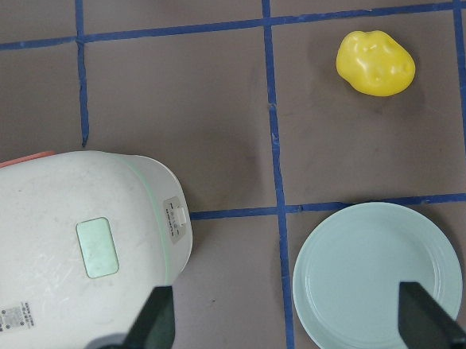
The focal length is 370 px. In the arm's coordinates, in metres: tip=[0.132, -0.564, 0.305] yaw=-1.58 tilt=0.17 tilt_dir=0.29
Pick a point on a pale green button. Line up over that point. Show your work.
Pale green button: at (94, 233)
Spot straight below the gripper: (279, 219)
Error right in the picture ≈ -0.146 m
Error up in the picture ≈ 0.012 m (as if seen from straight overhead; perspective puts the point's pixel below the landing spot)
Picture right, in the arm's axes = (cos(yaw), sin(yaw)) = (cos(-1.58), sin(-1.58)) = (-0.009, -1.000)
Picture up, in the arm's axes = (-sin(yaw), cos(yaw)) = (1.000, -0.009)
Move = error right × picture right + error up × picture up = -0.146 × (-0.009, -1.000) + 0.012 × (1.000, -0.009) = (0.013, 0.146) m
Goal = tip + move = (0.132, -0.564) + (0.013, 0.146) = (0.145, -0.418) m
Distance to move = √(0.013² + 0.146²) = 0.147 m
Lined up to begin with (within 0.02 m)? 0.147 ≥ 0.02, so no
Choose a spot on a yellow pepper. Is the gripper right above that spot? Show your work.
Yellow pepper: at (374, 63)
Spot straight below the gripper: (279, 219)
Error right in the picture ≈ 0.111 m
Error up in the picture ≈ 0.181 m
Picture right, in the arm's axes = (cos(yaw), sin(yaw)) = (cos(-1.58), sin(-1.58)) = (-0.009, -1.000)
Picture up, in the arm's axes = (-sin(yaw), cos(yaw)) = (1.000, -0.009)
Move = error right × picture right + error up × picture up = 0.111 × (-0.009, -1.000) + 0.181 × (1.000, -0.009) = (0.180, -0.113) m
Goal = tip + move = (0.132, -0.564) + (0.180, -0.113) = (0.312, -0.677) m
Distance to move = √(0.180² + (-0.113)²) = 0.213 m
Lined up (within 0.02 m)? 0.213 ≥ 0.02, so no
